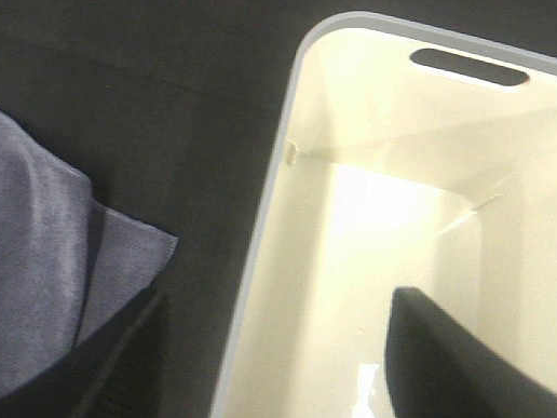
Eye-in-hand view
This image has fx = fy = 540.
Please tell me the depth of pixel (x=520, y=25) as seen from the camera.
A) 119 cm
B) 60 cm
B
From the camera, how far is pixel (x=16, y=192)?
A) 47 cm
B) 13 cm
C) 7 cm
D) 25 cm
A
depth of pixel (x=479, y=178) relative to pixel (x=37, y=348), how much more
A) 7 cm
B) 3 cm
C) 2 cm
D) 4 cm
A
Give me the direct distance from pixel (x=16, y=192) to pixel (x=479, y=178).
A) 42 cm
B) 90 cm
A
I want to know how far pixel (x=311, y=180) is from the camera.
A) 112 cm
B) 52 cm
B
